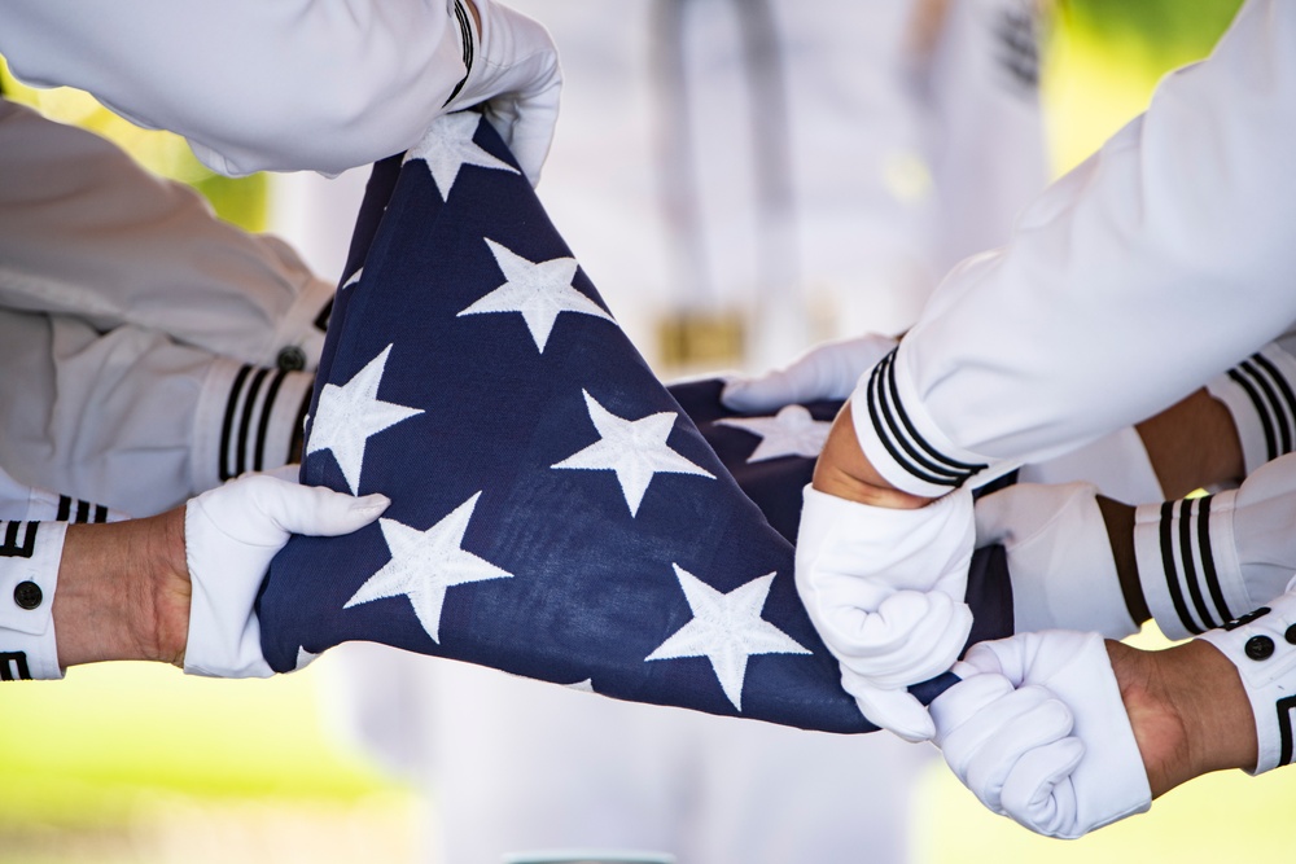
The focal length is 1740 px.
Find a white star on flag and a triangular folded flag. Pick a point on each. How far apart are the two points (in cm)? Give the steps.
White star on flag: pixel (427, 566), depth: about 89.6 cm
Triangular folded flag: pixel (548, 476), depth: about 90.7 cm
Gap across the image: about 7.8 cm
Depth gap = 90.7 - 89.6 = 1.1 cm
Total distance = sqrt(gap across the image^2 + depth gap^2) = sqrt(7.8^2 + 1.1^2) = 7.9 cm
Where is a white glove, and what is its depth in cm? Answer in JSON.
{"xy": [887, 597], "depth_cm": 84.2}
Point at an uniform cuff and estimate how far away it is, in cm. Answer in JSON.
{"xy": [910, 437], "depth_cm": 80.5}
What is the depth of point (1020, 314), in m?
0.780
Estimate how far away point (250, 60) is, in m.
0.859
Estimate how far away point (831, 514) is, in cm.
82.9
